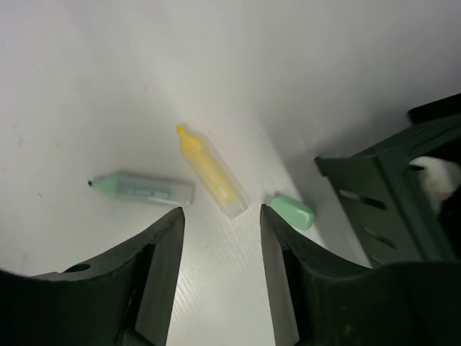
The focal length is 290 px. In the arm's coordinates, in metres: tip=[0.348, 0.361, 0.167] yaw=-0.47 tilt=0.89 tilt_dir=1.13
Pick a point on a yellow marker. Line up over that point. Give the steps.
Yellow marker: at (205, 162)
Where the gripper would land: (230, 197)
Error right in the image ≈ -0.023 m
Error up in the image ≈ 0.034 m
Image right, in the arm's axes = (cos(yaw), sin(yaw)) = (cos(-0.47), sin(-0.47)) = (0.892, -0.453)
Image up, in the arm's axes = (-sin(yaw), cos(yaw)) = (0.453, 0.892)
Move = error right · image right + error up · image up = -0.023 · (0.892, -0.453) + 0.034 · (0.453, 0.892) = (-0.005, 0.041) m
Goal = tip + move = (0.348, 0.361) + (-0.005, 0.041) = (0.343, 0.402) m
Length of the move = √((-0.005)² + 0.041²) = 0.041 m
Lined up before the move (within 0.02 m)? 0.041 ≥ 0.02, so no
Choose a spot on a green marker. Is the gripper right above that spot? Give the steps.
Green marker: at (130, 187)
Where the gripper would land: (230, 197)
Error right in the image ≈ -0.097 m
Error up in the image ≈ 0.011 m
Image right, in the arm's axes = (cos(yaw), sin(yaw)) = (cos(-0.47), sin(-0.47)) = (0.892, -0.453)
Image up, in the arm's axes = (-sin(yaw), cos(yaw)) = (0.453, 0.892)
Move = error right · image right + error up · image up = -0.097 · (0.892, -0.453) + 0.011 · (0.453, 0.892) = (-0.082, 0.054) m
Goal = tip + move = (0.348, 0.361) + (-0.082, 0.054) = (0.266, 0.415) m
Length of the move = √((-0.082)² + 0.054²) = 0.098 m
Lined up (within 0.02 m)? 0.098 ≥ 0.02, so no
